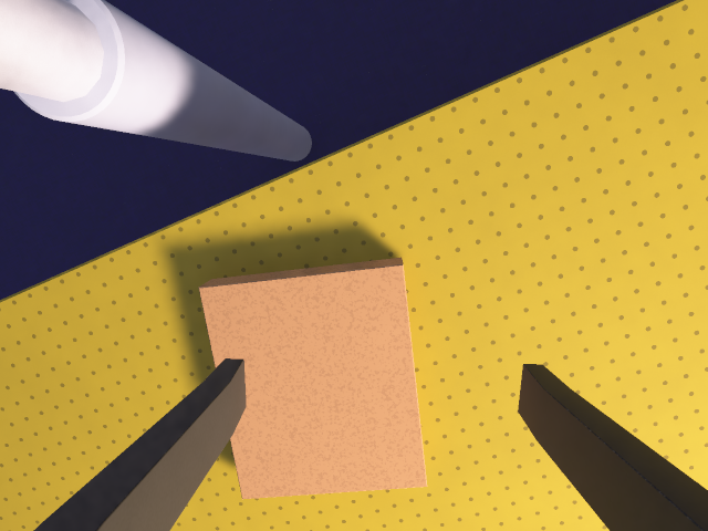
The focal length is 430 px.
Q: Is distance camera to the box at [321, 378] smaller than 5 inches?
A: No.
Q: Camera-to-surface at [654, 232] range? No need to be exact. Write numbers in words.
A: Twelve inches.
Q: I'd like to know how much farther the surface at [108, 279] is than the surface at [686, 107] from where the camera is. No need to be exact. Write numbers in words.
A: Two inches.
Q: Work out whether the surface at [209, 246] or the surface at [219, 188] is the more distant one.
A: The surface at [219, 188].
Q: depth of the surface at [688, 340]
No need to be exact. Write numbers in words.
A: Thirteen inches.
